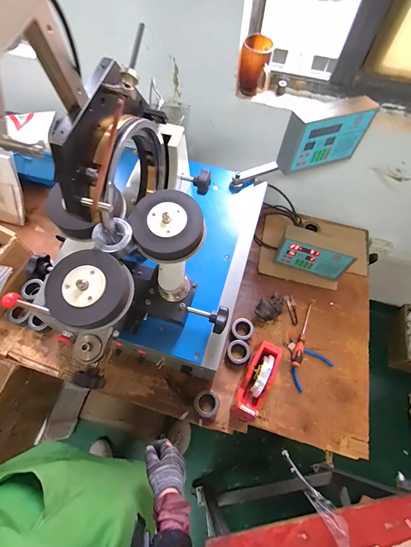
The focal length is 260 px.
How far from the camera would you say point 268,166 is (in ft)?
2.496

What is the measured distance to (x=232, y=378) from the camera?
76.4cm

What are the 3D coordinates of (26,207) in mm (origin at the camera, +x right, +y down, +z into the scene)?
(-690, -254, 1011)

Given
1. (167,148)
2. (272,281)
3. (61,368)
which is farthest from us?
(272,281)

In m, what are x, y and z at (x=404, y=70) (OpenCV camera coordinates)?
(0.529, -0.541, 0.696)

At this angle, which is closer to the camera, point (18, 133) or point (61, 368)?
point (61, 368)

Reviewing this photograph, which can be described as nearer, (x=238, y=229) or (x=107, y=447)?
(x=238, y=229)

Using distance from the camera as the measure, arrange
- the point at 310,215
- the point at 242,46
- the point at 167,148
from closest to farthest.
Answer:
the point at 167,148 → the point at 242,46 → the point at 310,215

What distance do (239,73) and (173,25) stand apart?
0.669ft

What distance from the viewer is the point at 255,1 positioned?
0.639 meters

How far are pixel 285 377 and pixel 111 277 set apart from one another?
1.935ft

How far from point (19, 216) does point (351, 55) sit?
1.162 metres

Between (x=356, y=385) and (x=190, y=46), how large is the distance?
3.410ft

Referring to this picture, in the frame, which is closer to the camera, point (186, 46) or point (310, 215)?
point (186, 46)

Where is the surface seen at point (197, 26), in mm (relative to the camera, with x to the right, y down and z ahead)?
(-19, -627, 664)

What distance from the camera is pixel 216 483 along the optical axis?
1025 mm

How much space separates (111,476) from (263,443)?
2.675 ft

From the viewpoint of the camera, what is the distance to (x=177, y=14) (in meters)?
0.656

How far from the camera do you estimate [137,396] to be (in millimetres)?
735

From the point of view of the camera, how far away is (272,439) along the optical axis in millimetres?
1231

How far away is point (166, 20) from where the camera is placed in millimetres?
676

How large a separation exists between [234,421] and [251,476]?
703mm

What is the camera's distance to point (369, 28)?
2.082 ft
